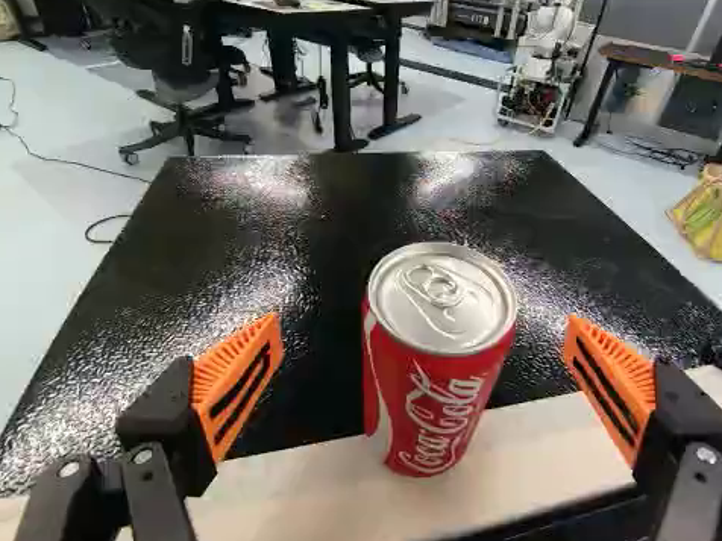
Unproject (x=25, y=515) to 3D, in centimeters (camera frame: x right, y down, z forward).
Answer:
(-8.4, 6.2, 10.5)

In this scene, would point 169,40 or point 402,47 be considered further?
point 402,47

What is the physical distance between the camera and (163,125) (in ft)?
7.363

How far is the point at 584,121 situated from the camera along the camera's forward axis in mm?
2677

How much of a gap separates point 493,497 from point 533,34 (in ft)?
9.936

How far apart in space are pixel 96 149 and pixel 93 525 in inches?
101.46

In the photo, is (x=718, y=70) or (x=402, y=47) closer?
(x=718, y=70)

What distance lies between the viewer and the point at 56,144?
7.237 feet

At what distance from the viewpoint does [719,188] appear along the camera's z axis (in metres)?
1.448

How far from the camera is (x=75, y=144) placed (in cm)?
221.2

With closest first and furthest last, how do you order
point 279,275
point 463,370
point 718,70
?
point 463,370 → point 279,275 → point 718,70

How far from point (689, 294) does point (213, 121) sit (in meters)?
2.523

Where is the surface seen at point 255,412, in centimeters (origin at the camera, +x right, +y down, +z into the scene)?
(-5.6, 7.8, 21.5)

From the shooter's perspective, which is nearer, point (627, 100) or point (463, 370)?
point (463, 370)

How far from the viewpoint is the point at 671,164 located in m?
2.254

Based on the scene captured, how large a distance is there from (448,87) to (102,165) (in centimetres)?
290.2

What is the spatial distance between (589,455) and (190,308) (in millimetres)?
263

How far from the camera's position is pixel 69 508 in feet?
0.351

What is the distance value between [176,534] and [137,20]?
2.030 meters

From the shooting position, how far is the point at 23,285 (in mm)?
1395

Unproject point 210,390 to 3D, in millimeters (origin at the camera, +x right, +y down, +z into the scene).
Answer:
(-52, 42, 139)

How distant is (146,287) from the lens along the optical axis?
287 mm

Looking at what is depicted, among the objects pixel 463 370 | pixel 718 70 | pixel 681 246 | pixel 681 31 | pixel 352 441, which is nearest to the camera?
pixel 463 370
